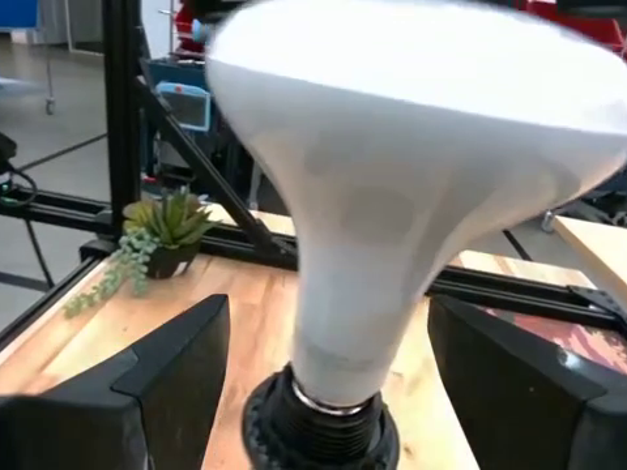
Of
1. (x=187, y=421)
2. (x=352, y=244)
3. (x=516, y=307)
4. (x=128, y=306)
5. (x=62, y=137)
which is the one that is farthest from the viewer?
(x=62, y=137)

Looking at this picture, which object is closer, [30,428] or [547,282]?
[30,428]

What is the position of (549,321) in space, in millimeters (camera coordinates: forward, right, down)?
(597, 325, 120)

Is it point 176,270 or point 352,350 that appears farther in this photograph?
point 176,270

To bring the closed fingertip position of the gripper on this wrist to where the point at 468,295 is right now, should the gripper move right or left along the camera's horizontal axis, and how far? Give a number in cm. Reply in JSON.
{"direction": "right", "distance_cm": 21.4}

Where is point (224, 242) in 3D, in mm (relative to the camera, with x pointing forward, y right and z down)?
(625, -134, 11)

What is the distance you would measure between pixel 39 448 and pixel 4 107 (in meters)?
4.843

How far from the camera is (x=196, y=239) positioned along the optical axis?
52.0 centimetres

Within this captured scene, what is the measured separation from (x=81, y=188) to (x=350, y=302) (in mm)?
2869

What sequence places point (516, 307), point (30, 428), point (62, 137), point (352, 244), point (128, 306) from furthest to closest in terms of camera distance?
1. point (62, 137)
2. point (516, 307)
3. point (128, 306)
4. point (352, 244)
5. point (30, 428)

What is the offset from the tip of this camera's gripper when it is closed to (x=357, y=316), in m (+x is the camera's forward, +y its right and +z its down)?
(0.004, 0.007, 0.003)

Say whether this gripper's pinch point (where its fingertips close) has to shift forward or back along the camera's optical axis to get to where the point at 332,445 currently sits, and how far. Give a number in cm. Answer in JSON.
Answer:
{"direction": "forward", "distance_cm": 2.3}

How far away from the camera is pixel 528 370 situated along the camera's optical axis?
7.0cm

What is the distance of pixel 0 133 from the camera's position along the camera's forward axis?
0.608m

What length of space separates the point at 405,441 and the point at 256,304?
235 mm

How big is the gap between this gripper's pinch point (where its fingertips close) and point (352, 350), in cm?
1.8

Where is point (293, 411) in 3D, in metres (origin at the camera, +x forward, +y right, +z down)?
(0.133, -0.007, 0.056)

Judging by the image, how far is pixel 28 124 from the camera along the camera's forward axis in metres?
3.461

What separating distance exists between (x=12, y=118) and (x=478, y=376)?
4.480 meters

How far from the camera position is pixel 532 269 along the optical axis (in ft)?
2.398

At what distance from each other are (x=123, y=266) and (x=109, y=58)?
0.259 metres

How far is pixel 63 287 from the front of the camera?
1.639ft

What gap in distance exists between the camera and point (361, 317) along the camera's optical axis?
0.114m

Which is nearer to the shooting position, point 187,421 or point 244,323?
point 187,421

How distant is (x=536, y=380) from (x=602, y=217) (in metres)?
3.855

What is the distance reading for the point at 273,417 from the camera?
0.138 metres

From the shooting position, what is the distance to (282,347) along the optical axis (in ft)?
1.546
